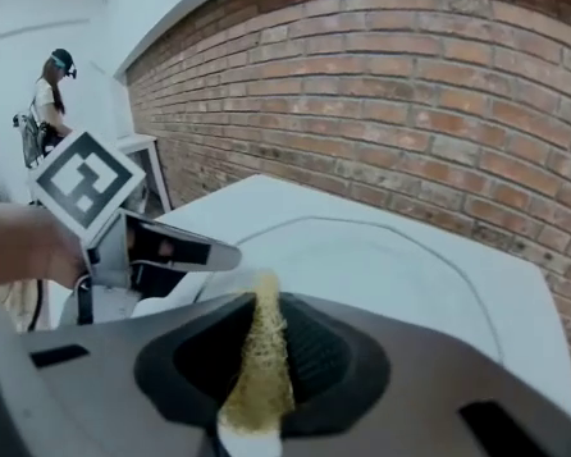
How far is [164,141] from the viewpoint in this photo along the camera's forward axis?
1.17 metres

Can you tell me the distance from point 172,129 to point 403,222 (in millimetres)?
1339

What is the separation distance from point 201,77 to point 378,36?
765mm

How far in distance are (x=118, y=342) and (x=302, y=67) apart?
65.3 cm

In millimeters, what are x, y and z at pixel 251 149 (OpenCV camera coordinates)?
(-134, -316, 721)

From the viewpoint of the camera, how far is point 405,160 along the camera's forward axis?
0.44m

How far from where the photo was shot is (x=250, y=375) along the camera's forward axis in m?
0.09

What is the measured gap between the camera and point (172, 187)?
143.7cm

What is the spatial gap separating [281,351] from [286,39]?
0.71m

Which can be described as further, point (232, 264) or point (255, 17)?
point (255, 17)

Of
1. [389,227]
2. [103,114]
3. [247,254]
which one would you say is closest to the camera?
[247,254]

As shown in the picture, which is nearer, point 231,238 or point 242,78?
point 231,238

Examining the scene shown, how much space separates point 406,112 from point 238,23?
2.140ft

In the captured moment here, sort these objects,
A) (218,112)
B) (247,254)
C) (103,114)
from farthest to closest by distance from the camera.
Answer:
(103,114) > (218,112) > (247,254)

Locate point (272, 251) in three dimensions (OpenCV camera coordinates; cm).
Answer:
(-2.2, 4.0, 33.1)

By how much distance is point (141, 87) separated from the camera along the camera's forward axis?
3.509 ft

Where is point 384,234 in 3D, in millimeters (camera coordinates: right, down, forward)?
(196, 16, 369)

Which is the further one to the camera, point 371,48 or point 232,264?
point 371,48

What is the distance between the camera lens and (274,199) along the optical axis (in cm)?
47.4

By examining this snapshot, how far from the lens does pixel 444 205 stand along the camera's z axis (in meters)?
0.43

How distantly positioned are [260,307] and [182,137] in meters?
1.22

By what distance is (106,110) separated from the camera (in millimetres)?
1234

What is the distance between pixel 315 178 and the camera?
0.62 meters
